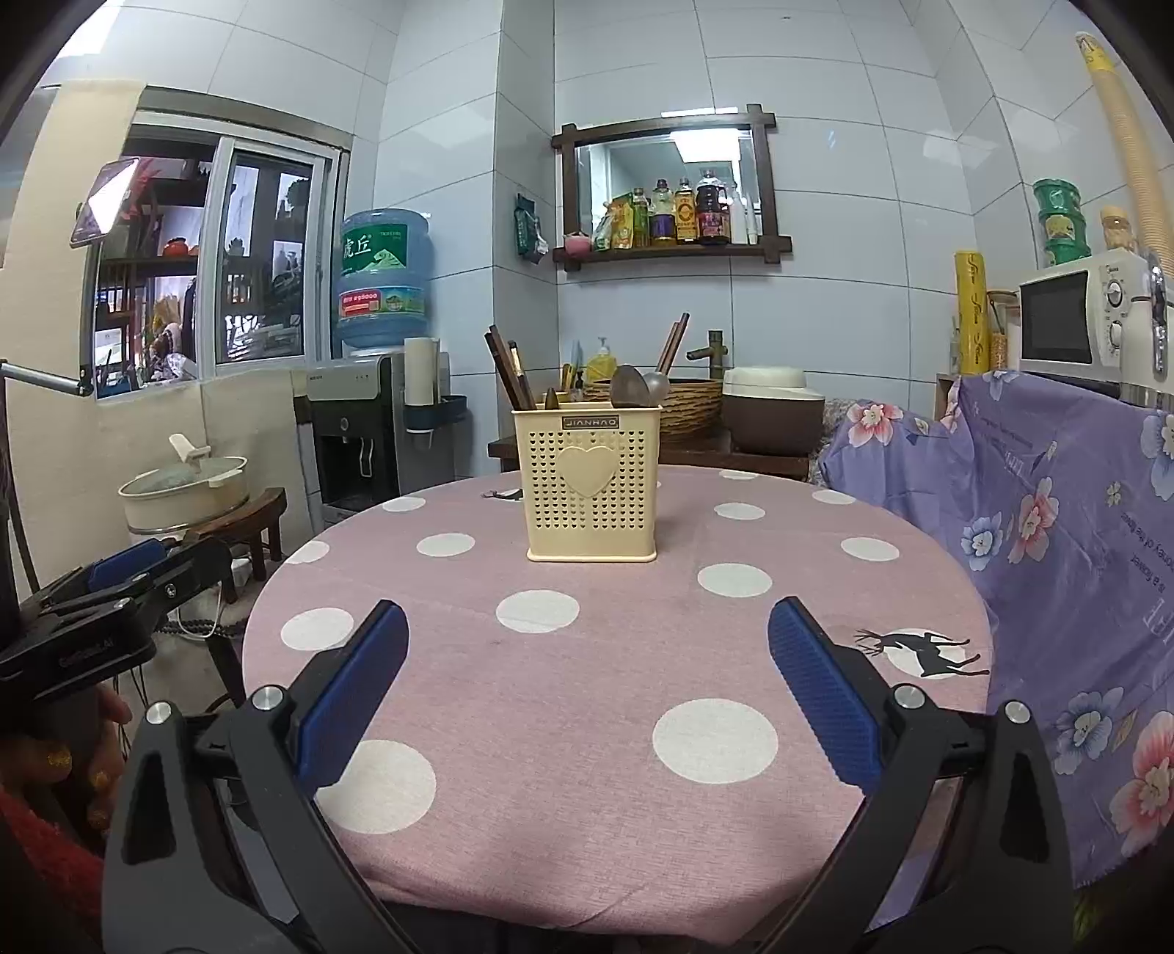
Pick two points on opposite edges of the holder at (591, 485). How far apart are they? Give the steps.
Physical size: about 12.9 cm
Edge pixels: (522, 482), (656, 482)
Size in the image = 656 - 522 = 134 px
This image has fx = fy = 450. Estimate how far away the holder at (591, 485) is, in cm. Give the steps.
Distance = focal length * physical size / size in the image = 450 * 12.9 / 134 = 43.3 cm
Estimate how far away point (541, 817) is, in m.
0.166
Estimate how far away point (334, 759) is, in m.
0.063
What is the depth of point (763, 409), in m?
0.871
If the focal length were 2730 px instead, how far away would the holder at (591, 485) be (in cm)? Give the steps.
Distance = focal length * physical size / size in the image = 2730 * 12.9 / 134 = 262.8 cm
